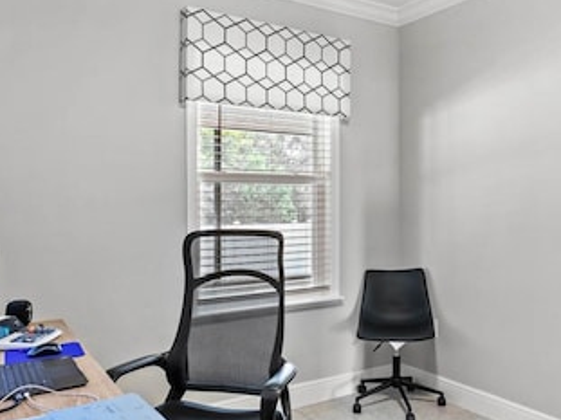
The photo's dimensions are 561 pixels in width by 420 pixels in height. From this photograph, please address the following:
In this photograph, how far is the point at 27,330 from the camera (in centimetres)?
234

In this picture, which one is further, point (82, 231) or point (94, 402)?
point (82, 231)

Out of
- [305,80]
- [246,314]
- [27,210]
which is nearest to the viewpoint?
[246,314]

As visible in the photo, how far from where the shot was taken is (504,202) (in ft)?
10.1

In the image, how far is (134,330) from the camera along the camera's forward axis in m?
2.97

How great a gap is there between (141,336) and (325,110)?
1688 millimetres

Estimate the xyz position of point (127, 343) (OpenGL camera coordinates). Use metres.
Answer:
(-0.77, -0.68, -2.95)

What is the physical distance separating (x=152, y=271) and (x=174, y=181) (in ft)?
1.61

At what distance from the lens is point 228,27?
315 centimetres

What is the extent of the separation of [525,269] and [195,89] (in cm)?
205

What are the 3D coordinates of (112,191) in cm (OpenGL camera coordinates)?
(-83, 9, -291)

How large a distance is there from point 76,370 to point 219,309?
23.9 inches

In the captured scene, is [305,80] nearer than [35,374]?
No

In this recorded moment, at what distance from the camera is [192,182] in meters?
3.12

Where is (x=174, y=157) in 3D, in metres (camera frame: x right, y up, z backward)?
(-0.56, 0.28, -3.07)

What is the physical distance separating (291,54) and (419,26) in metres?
0.96

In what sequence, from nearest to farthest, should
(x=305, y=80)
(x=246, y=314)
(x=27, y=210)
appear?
(x=246, y=314) → (x=27, y=210) → (x=305, y=80)

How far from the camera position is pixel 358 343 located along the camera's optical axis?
3.71 meters

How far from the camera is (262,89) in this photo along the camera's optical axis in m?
3.25

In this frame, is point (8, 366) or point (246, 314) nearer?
point (8, 366)

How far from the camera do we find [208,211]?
126 inches

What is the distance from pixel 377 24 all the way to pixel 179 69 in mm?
1475

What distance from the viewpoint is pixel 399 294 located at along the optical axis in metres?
3.58
